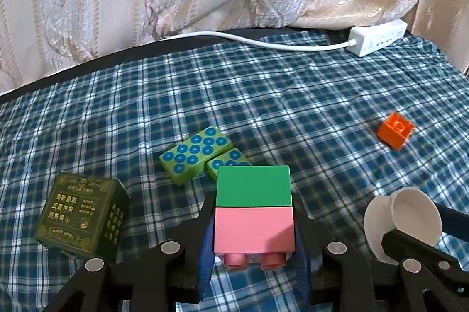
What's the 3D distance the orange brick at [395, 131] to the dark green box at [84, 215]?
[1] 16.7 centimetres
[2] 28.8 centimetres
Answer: 2
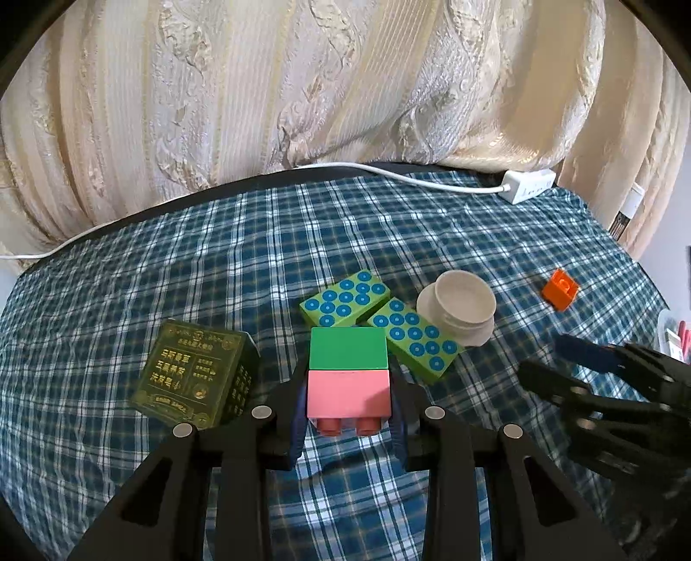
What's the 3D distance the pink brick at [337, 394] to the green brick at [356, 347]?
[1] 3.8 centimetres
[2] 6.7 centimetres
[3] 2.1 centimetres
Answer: 3
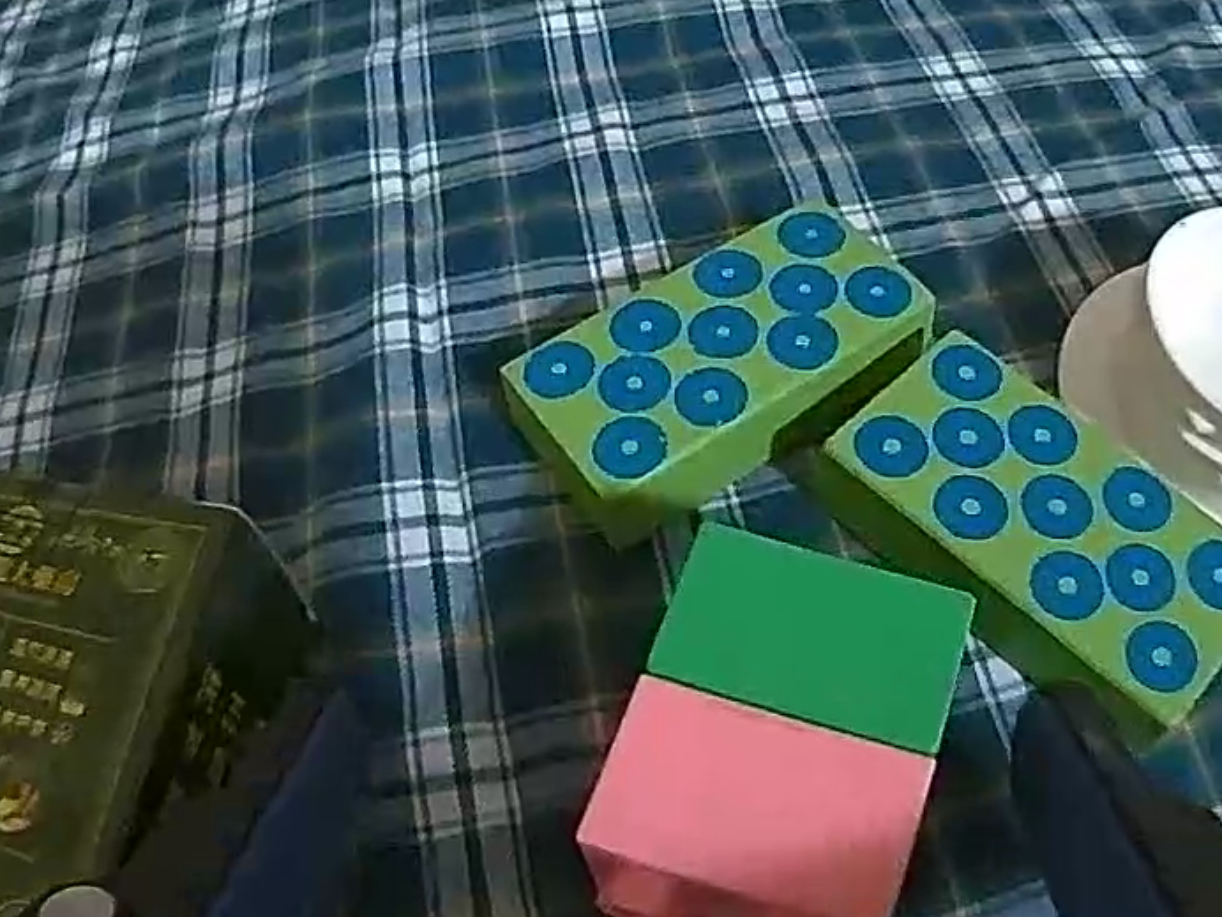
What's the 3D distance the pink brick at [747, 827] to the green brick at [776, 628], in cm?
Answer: 2.2 centimetres.
